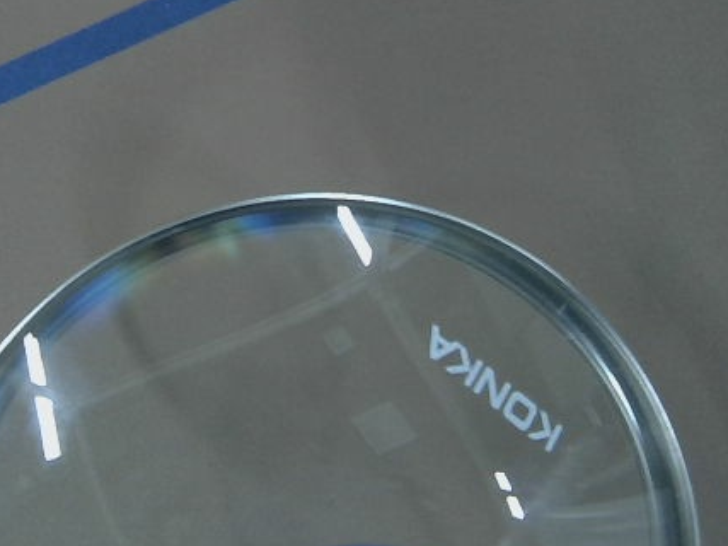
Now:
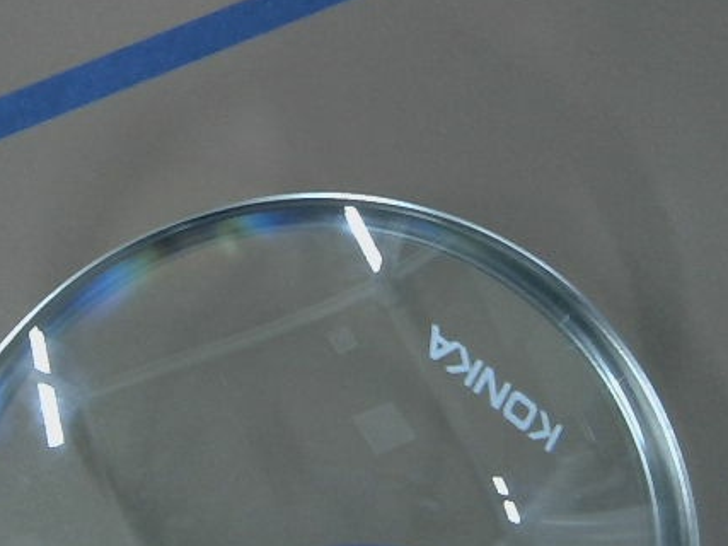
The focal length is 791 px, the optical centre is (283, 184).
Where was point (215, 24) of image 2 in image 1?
[119, 26]
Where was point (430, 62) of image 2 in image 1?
[318, 51]
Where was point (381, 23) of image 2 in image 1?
[271, 18]
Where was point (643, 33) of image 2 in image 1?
[513, 16]
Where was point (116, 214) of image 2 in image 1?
[39, 202]
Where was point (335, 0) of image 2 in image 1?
out of view
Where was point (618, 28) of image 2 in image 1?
[489, 12]
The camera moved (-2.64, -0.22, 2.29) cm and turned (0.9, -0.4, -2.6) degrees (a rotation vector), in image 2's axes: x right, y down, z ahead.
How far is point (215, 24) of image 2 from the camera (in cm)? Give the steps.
Match in image 1: (119, 26)
Lens distortion: small
With the camera's turn undone = (119, 26) rotated by (-0.9, 0.4, 2.6) degrees = (132, 32)
Shift in x = 132 - 215 = -83 px
Pixels from centre = 132 - 283 = -151 px
Depth = (focal length * move right - pixels from centre * move ahead) / shift = (791 * (-2.64) - (-151) * 2.29) / (-83) = (-2088.24 - (-345.79)) / (-83) = -1742.45 / (-83) = 21.0 cm
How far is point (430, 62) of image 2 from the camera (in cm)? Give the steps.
Match in image 1: (318, 51)
Lens distortion: small
With the camera's turn undone = (318, 51) rotated by (-0.9, 0.4, 2.6) degrees = (329, 66)
Shift in x = 329 - 430 = -101 px
Pixels from centre = 329 - 283 = 46 px
Depth = (focal length * move right - pixels from centre * move ahead) / shift = (791 * (-2.64) - 46 * 2.29) / (-101) = (-2088.24 - 105.34) / (-101) = -2193.58 / (-101) = 21.7 cm
